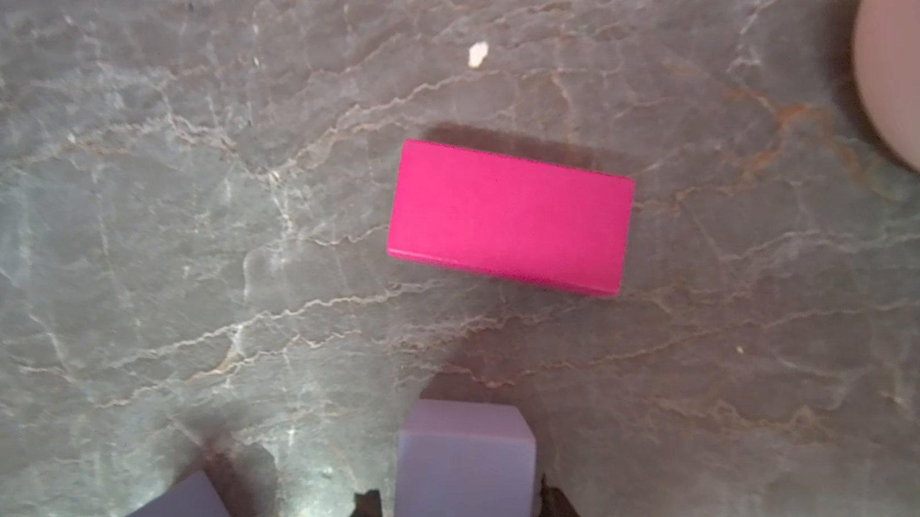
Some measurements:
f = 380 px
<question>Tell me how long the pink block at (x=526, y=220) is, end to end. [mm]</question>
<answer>60</answer>
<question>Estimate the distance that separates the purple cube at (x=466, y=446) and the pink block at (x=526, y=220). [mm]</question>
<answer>54</answer>
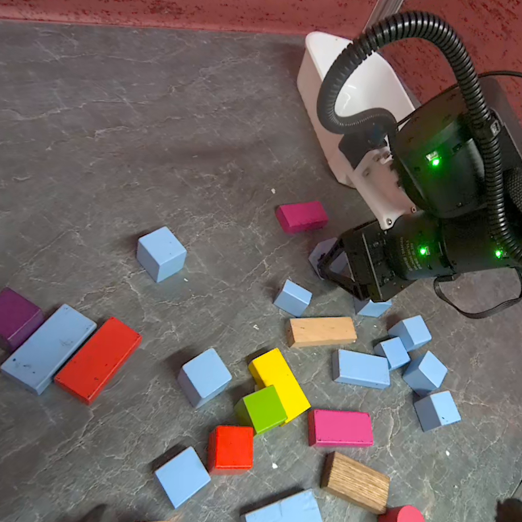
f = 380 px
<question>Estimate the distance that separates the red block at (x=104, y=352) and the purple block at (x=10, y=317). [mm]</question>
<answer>65</answer>
